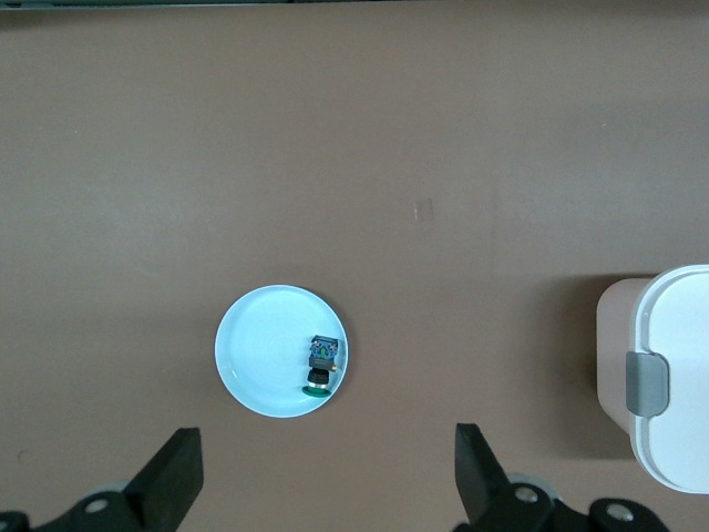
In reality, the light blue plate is 0.182 meters wide.
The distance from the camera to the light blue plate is 0.601 meters.
